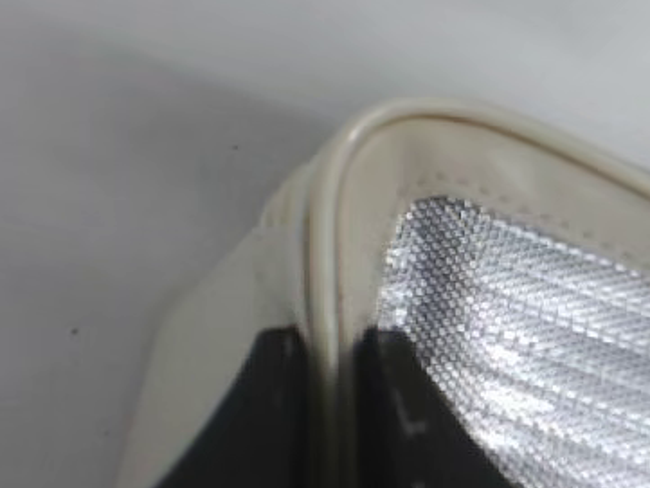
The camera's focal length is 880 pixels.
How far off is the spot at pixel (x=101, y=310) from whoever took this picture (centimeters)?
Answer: 24.8 cm
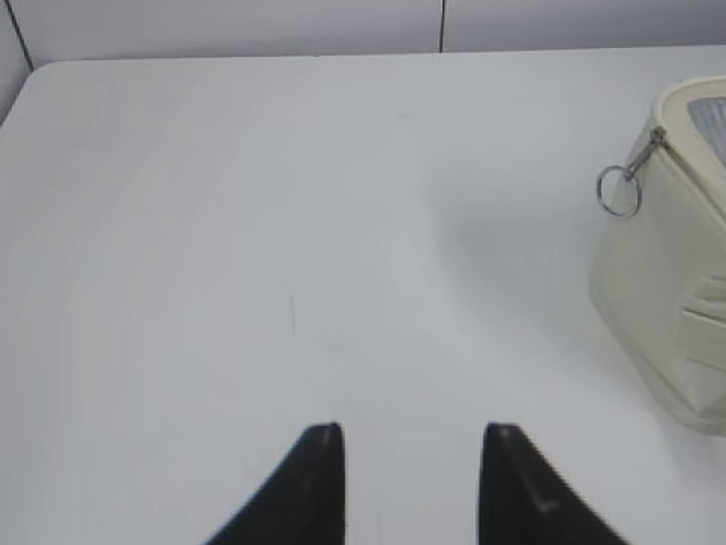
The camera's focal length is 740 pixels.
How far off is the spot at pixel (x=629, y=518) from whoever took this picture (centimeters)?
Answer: 37.3 cm
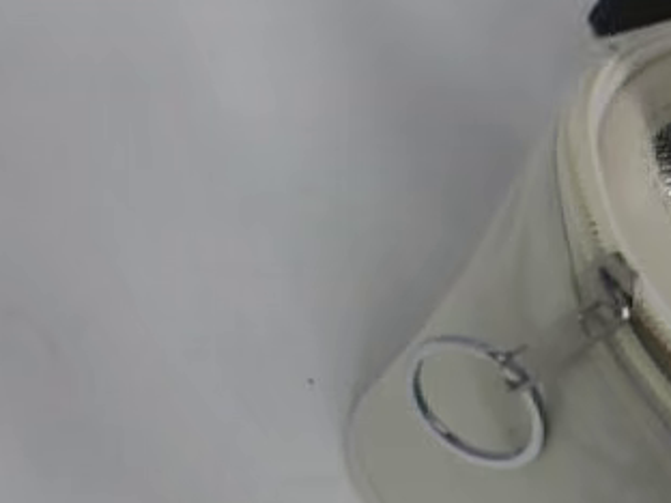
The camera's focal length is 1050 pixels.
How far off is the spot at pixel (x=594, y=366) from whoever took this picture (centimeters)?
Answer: 17.6 cm
